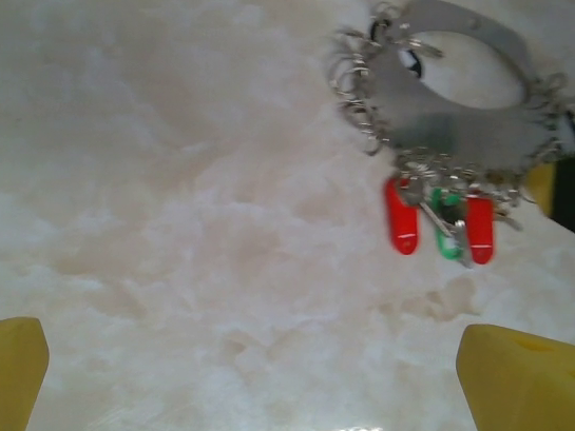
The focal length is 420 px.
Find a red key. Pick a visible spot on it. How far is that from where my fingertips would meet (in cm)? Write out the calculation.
Where the fingertips would meet: at (252, 342), depth ~ 9.4 cm
Red key: at (402, 216), depth ~ 25.5 cm
Forward = object depth - fingertip depth = 25.5 - 9.4 = 16.1 cm
Right of the fingertips ~ 9.3 cm
Down from the fingertips ~ -1.9 cm
Straight-line distance = sqrt(forward**2 + right**2 + down**2) = sqrt(16.1**2 + 9.3**2 + (-1.9)**2) = 18.7 cm
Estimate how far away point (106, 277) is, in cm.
20.3
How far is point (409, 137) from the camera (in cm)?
26.8
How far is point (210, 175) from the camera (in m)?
0.224
